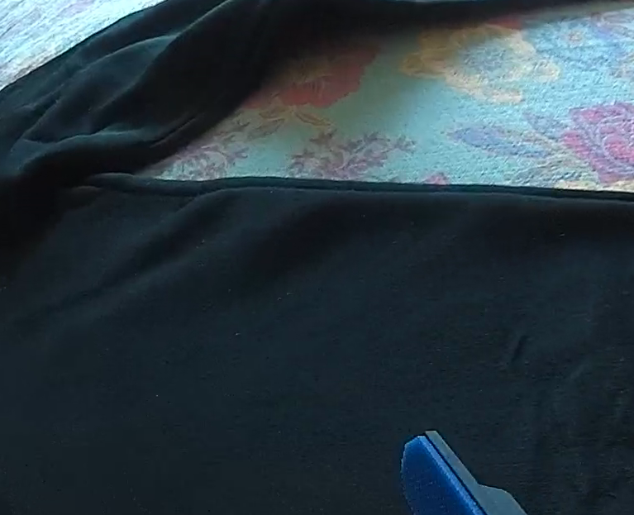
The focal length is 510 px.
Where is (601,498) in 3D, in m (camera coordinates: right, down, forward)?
(0.082, 0.061, 0.112)

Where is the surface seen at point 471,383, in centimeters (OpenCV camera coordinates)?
(4.6, 3.5, 14.0)

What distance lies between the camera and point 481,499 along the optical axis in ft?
0.27

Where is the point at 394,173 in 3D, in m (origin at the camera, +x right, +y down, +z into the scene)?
(0.031, -0.033, 0.198)

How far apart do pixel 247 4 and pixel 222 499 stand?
0.810 ft

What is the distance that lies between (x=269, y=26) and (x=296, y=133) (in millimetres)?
81

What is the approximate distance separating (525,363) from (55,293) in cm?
18.6

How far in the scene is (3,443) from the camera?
0.16 m

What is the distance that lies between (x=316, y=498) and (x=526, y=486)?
0.06 m

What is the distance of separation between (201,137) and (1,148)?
15.3cm

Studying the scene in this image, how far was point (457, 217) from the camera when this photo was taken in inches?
6.90

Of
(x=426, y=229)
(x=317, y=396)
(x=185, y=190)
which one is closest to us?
(x=317, y=396)

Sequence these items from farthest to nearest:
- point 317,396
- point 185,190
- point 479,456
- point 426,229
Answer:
point 185,190 > point 426,229 > point 317,396 > point 479,456

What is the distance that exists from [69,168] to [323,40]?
157 mm

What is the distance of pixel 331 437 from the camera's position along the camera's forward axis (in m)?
0.14

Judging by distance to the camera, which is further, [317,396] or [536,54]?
[536,54]

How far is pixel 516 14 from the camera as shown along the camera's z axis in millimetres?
251

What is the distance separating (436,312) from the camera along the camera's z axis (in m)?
0.16

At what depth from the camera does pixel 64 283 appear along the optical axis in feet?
0.66

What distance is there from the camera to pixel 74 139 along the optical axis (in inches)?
9.35

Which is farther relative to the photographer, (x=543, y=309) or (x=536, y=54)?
(x=536, y=54)

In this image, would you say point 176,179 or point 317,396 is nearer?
point 317,396

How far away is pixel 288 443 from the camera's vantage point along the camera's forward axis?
0.14 m
